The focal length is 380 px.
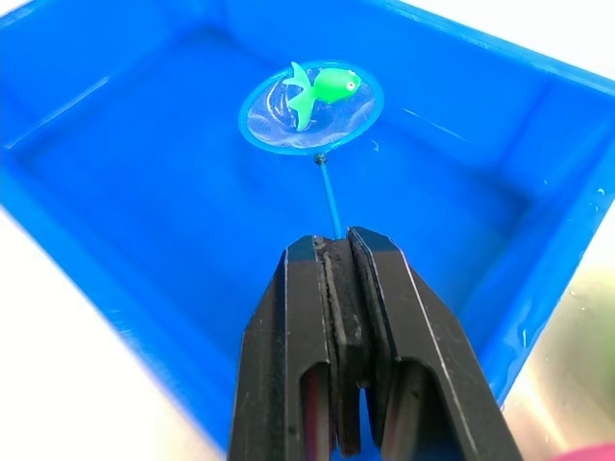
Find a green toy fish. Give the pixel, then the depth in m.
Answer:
(324, 88), 0.197 m

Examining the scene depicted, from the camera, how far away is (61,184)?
23.8 centimetres

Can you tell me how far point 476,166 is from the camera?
0.723 ft

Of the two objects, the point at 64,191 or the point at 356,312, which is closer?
the point at 356,312

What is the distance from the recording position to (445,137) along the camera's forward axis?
226mm

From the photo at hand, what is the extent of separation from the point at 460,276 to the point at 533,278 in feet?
0.21

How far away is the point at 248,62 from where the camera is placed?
283 mm

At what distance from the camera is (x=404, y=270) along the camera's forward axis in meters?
0.07

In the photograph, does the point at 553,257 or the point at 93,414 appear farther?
the point at 93,414

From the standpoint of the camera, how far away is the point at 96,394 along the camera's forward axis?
18.5 centimetres

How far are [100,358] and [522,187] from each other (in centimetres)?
24.5

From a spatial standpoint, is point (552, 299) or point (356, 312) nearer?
point (356, 312)

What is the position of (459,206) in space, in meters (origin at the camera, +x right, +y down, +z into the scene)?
(0.085, -0.011, 0.210)

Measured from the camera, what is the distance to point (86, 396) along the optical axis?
0.607ft

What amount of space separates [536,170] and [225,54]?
0.760 feet

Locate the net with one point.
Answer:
(331, 123)

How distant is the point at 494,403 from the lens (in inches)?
2.13

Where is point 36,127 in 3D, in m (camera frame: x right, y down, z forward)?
(-0.188, -0.069, 0.256)

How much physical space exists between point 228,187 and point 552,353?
19.1 centimetres
